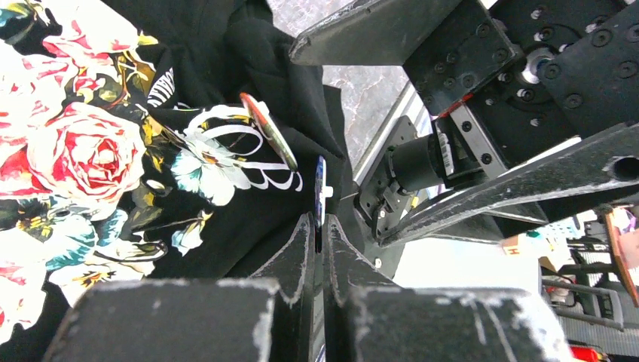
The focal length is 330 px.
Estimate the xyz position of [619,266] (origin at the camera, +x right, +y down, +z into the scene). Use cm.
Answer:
(224.4, 64.3, 245.6)

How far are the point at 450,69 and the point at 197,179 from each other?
0.171 meters

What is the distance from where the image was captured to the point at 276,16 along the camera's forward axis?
1.108ft

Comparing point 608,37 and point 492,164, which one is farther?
point 492,164

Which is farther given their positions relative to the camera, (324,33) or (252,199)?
(252,199)

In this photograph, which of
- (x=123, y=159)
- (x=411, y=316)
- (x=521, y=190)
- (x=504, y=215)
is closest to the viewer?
(x=411, y=316)

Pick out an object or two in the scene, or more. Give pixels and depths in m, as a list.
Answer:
- thin blue-rimmed white brooch disc (321,185): 0.133 m

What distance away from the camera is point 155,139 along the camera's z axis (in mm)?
216

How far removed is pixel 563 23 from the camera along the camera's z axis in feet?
0.462

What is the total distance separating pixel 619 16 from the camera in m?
0.118

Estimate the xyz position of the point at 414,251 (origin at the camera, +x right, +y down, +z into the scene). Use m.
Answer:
(0.115, 0.089, 0.417)

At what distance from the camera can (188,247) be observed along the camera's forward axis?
0.694ft

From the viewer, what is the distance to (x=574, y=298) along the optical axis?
8.562 ft

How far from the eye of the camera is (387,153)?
1.339 feet

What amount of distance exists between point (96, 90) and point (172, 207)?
8.5cm

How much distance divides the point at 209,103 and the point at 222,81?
0.084 ft

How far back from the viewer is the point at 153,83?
0.710 feet

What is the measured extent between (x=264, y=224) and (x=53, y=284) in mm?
118
